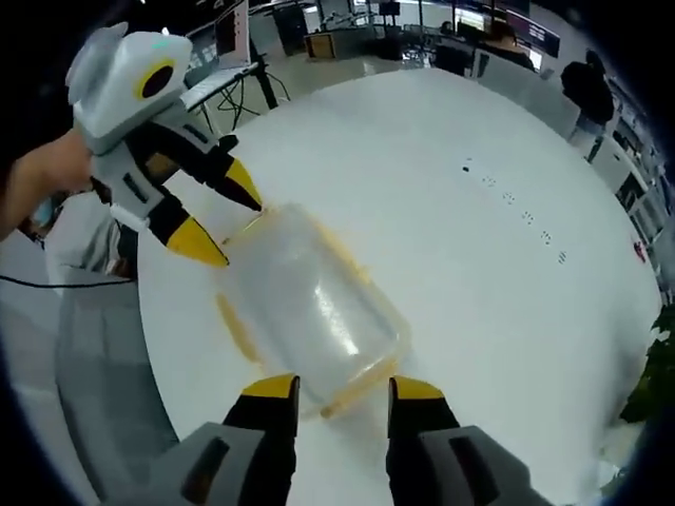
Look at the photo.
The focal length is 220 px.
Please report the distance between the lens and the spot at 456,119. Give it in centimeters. That's 36.1 cm.
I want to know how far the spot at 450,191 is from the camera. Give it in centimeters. 27.6 cm.
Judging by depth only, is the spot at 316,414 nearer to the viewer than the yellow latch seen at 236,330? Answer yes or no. yes
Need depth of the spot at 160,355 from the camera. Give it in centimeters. 23.3 cm or so.
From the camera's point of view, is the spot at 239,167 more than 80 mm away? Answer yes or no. yes
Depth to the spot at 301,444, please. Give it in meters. About 0.175 m from the camera.
